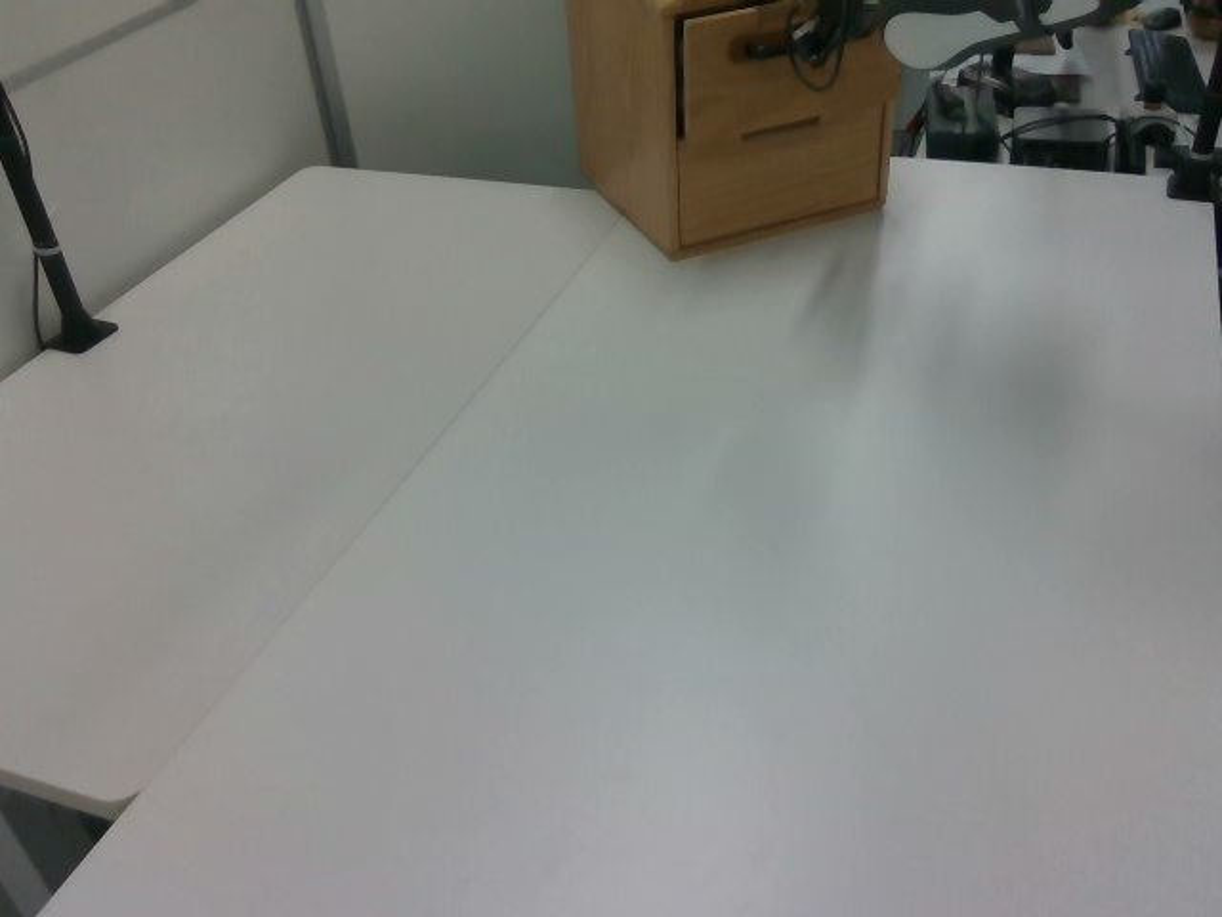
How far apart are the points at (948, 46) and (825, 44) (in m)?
0.280
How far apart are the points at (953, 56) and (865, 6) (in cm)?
18.4
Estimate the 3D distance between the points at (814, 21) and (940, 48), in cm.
25.0
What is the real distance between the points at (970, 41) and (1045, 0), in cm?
8.3
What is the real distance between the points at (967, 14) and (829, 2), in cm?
24.4
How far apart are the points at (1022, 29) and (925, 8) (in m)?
0.092
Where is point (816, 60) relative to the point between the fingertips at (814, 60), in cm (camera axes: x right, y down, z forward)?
-0.2, 0.7, -2.2
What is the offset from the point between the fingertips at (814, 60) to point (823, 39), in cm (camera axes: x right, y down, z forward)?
-0.1, -0.1, -7.0
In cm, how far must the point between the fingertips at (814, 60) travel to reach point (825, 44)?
7.1
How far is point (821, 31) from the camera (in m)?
1.326
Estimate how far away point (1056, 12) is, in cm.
102.9
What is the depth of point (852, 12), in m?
1.274
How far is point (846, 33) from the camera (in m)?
1.359
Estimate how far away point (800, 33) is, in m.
1.331
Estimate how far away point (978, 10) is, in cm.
106.5
